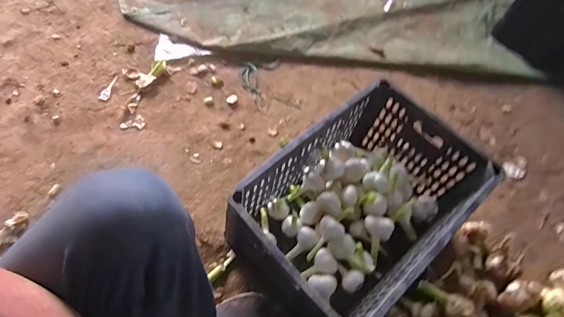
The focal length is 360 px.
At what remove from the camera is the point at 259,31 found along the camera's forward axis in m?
1.158

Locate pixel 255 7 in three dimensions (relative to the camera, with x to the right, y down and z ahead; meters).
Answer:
(-0.095, -0.519, 1.239)

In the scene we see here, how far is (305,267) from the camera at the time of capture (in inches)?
28.96

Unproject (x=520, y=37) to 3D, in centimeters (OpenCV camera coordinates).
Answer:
(79.0, -40.4, 129.7)

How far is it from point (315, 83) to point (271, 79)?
0.133 m

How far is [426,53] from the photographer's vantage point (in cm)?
120.4

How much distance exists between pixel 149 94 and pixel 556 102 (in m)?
1.235

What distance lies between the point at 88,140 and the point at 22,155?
0.540 feet

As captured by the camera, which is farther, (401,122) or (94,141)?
(94,141)

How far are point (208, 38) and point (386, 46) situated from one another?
573mm

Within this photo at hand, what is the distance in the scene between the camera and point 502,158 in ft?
3.389

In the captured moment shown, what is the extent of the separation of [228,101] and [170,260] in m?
0.698

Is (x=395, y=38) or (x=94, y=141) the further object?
(x=395, y=38)

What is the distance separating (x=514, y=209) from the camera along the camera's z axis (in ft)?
3.136

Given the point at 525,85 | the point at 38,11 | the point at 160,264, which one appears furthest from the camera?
the point at 525,85

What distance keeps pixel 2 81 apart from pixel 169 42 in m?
0.491

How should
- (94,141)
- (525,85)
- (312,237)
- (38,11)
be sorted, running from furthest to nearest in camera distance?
1. (525,85)
2. (38,11)
3. (94,141)
4. (312,237)

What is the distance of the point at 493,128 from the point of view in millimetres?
1100

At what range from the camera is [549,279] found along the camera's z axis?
83.9 cm

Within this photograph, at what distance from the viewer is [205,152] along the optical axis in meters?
0.899

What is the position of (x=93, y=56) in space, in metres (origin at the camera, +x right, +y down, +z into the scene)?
(-0.575, -0.310, 1.040)

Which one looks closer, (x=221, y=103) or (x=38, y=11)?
(x=221, y=103)

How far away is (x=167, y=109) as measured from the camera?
3.153ft
